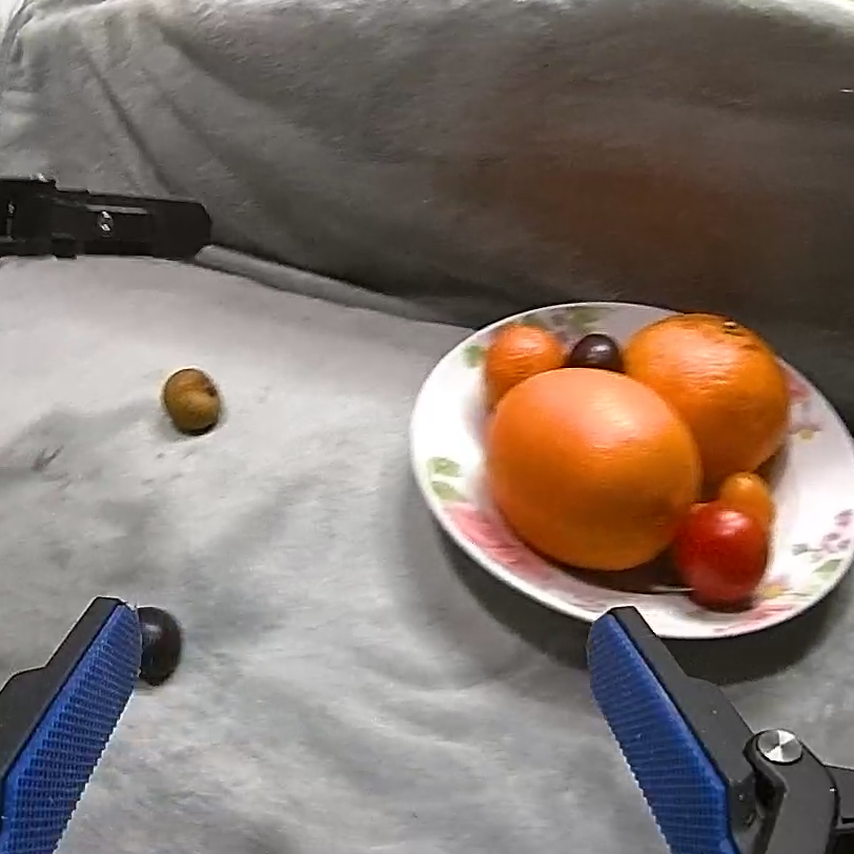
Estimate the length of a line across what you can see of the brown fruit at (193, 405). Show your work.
Real size ≈ 3.0 cm
Endpoints: (176, 371), (207, 430)
Size in the image = √((207 - 176)² + (430 - 371)²) = 67 px
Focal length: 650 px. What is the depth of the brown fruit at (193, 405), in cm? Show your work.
Depth = focal length × real size / size in the image = 650 × 3.0 / 67 = 29.1 cm
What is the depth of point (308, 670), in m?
0.198
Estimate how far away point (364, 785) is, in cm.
16.6
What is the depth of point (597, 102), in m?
0.225
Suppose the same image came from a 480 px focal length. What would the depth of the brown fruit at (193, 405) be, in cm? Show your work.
Depth = focal length × real size / size in the image = 480 × 3.0 / 67 = 21.5 cm
